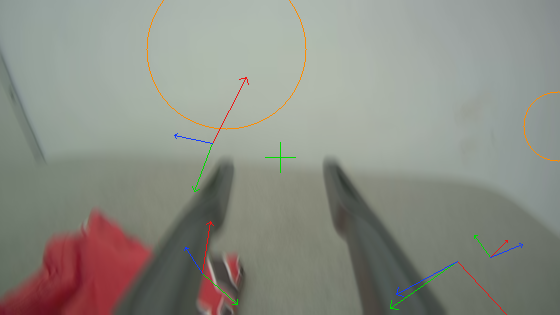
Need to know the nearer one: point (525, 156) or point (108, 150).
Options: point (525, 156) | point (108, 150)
point (525, 156)
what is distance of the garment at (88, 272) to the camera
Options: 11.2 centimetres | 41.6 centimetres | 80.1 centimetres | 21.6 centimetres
21.6 centimetres
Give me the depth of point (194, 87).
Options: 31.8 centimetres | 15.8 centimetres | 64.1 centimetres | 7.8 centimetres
64.1 centimetres
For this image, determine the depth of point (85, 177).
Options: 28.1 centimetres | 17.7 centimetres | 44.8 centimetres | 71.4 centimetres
44.8 centimetres
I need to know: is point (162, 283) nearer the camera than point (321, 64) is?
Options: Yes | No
Yes
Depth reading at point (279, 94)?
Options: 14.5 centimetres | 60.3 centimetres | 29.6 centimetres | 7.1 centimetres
60.3 centimetres
